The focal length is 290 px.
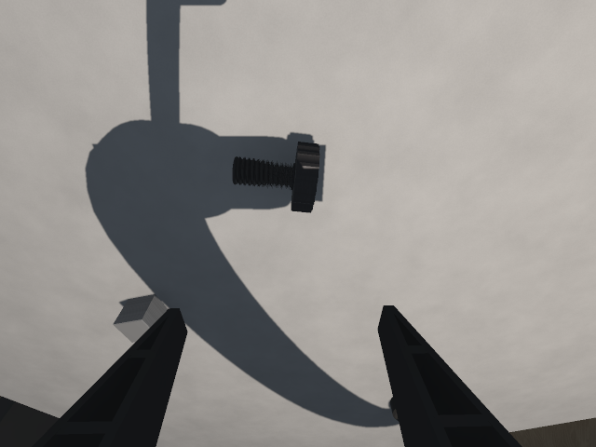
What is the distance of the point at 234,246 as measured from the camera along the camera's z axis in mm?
272

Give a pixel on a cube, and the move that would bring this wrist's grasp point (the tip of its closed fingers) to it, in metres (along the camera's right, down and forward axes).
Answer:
(139, 316), offset (-0.155, 0.057, 0.180)

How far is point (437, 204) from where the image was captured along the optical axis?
24.2cm

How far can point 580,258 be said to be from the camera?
0.276 m

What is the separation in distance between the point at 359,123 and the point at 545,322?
1.100 feet

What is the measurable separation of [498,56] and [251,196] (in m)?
0.191

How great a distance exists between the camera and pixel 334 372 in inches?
16.08

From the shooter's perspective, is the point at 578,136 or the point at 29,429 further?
the point at 29,429

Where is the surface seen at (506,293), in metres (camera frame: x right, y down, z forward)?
(0.222, 0.075, 0.307)

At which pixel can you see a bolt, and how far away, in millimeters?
(284,175), 195 millimeters

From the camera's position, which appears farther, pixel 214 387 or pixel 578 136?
pixel 214 387

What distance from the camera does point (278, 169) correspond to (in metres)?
0.196

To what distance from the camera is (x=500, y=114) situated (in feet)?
0.650

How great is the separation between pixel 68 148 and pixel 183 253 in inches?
4.82

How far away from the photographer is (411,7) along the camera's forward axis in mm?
164

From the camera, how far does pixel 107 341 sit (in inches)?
14.51

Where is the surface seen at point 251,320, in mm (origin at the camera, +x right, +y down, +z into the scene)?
(-54, 115, 340)

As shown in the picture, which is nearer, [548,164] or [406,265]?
[548,164]

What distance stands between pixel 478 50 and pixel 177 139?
8.13 inches
